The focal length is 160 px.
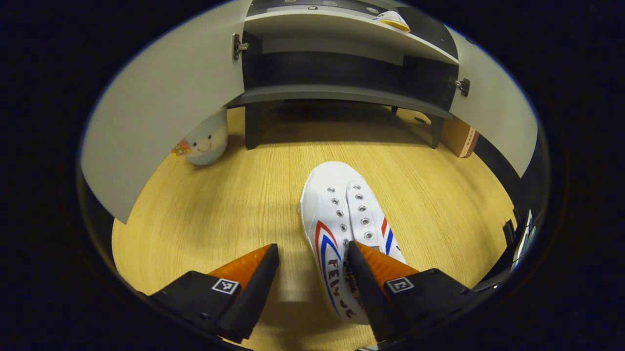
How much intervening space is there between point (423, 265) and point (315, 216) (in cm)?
16.7

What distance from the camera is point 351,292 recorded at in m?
0.105

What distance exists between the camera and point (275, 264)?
13.0cm

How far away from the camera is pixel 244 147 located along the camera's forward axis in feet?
0.958

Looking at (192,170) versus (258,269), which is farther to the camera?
(192,170)

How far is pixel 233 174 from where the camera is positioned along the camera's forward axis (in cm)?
23.8

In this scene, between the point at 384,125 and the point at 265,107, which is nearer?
the point at 265,107

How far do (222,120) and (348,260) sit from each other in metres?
0.299

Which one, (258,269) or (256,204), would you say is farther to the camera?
(256,204)

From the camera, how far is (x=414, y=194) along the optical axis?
219mm

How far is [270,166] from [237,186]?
67 millimetres

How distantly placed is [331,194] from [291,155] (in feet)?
0.443

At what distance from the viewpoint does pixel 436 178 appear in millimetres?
245

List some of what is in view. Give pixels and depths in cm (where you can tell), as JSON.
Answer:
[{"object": "brown box", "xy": [460, 139]}, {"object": "white shoe", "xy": [342, 229], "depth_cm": 15.0}, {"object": "round plush toy", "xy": [206, 139], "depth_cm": 21.5}]

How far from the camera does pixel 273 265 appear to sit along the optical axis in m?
0.122

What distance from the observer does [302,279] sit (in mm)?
135

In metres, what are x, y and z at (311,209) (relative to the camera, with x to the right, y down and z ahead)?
(0.000, 0.038, 0.163)

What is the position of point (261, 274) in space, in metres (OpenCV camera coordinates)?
(-0.037, 0.083, 0.092)
